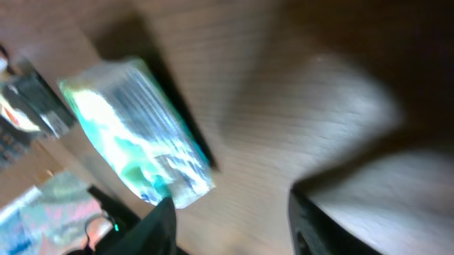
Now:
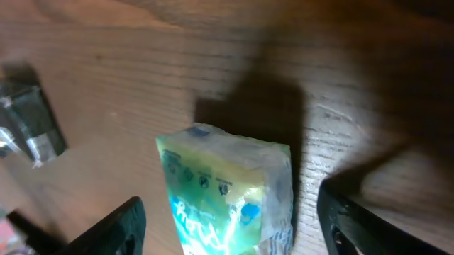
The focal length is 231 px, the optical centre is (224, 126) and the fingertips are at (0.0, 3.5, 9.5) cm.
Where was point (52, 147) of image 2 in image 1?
[62, 121]
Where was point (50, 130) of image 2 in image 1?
[57, 108]
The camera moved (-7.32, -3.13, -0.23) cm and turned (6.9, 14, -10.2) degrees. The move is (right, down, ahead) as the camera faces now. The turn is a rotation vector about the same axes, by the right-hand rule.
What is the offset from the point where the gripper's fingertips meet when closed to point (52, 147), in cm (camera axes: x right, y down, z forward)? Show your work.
Match in image 1: (62, 121)
Lens distortion: small
With the camera's turn undone = (62, 121) rotated by (-6.9, -14, 10.2) degrees = (-39, 110)
Parallax in x = -39 - 52 = -91 px
Pixels from centre = -39 - 224 = -263 px
Depth = (focal length · move right - pixels from centre · move ahead) / parallax = (231 · (-7.32) - (-263) · (-0.23)) / (-91) = (-1690.92 - 60.49) / (-91) = -1751.41 / (-91) = 19.2 cm
Right of the camera ≈ -14.5 cm
Down from the camera ≈ 1.8 cm
Offset = (right, down, depth) - fingertips = (-14.5, 1.8, 19.2) - (0.0, 3.5, 9.5) = (-14.5, -1.7, 9.7) cm
Between the fingers? no
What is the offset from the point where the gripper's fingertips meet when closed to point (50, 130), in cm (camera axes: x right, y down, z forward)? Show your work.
Match in image 1: (57, 108)
Lens distortion: small
With the camera's turn undone = (57, 108) rotated by (-6.9, -14, 10.2) degrees = (-41, 93)
Parallax in x = -41 - 50 = -91 px
Pixels from centre = -41 - 224 = -265 px
Depth = (focal length · move right - pixels from centre · move ahead) / parallax = (231 · (-7.32) - (-265) · (-0.23)) / (-91) = (-1690.92 - 60.95) / (-91) = -1751.87 / (-91) = 19.3 cm
Right of the camera ≈ -14.8 cm
Down from the camera ≈ 0.3 cm
Offset = (right, down, depth) - fingertips = (-14.8, 0.3, 19.3) - (0.0, 3.5, 9.5) = (-14.8, -3.2, 9.8) cm
Between the fingers? no
